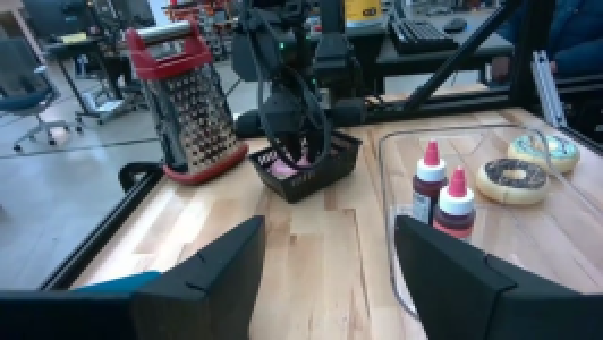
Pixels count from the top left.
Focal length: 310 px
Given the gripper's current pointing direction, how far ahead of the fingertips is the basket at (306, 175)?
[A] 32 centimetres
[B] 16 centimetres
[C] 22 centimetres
[A]
